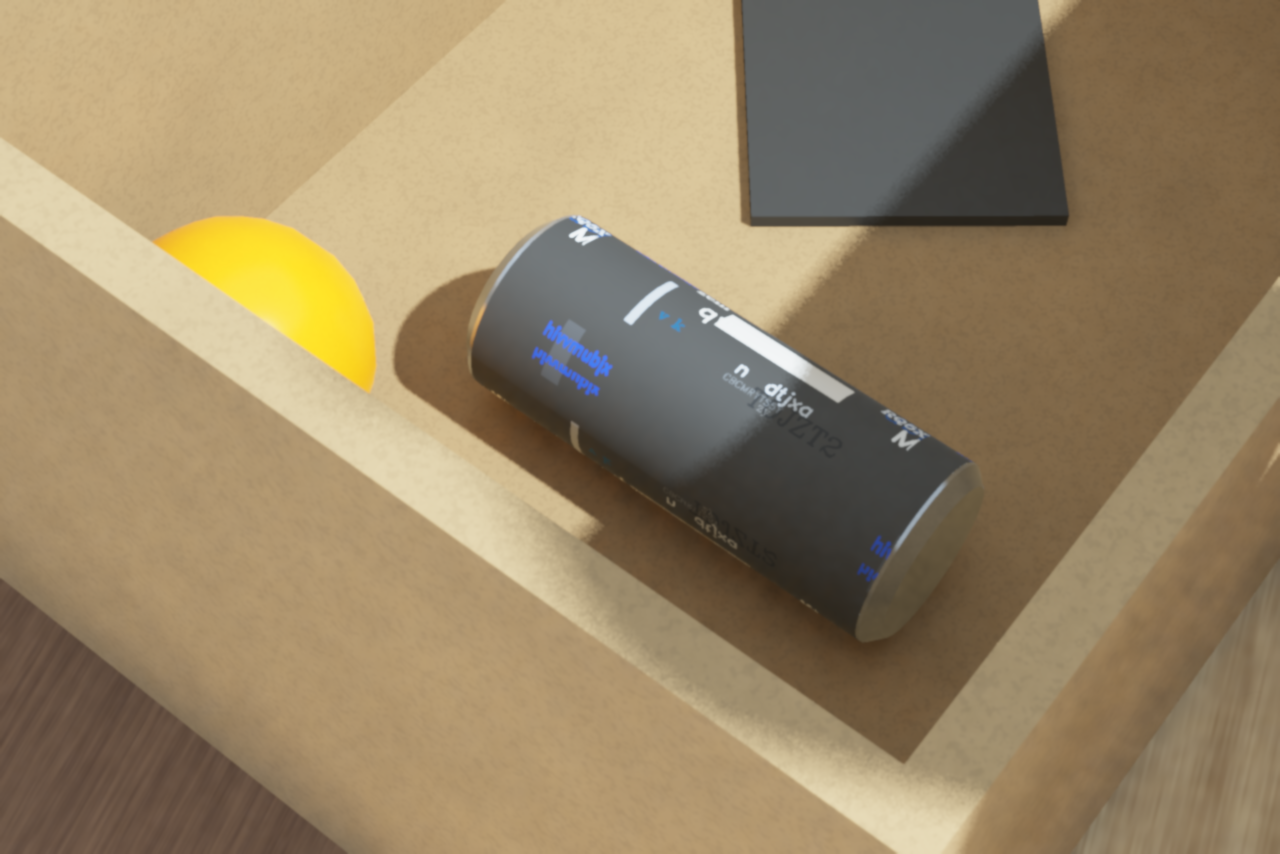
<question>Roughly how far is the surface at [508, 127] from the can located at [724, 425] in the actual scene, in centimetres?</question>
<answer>15.8 cm</answer>
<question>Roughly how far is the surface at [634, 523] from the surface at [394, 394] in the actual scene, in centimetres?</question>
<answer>7.8 cm</answer>
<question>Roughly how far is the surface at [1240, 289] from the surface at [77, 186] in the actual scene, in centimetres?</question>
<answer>32.3 cm</answer>
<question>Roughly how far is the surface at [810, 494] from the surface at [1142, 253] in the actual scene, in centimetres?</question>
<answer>15.9 cm</answer>
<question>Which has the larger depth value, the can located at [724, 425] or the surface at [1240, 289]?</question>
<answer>The surface at [1240, 289]</answer>
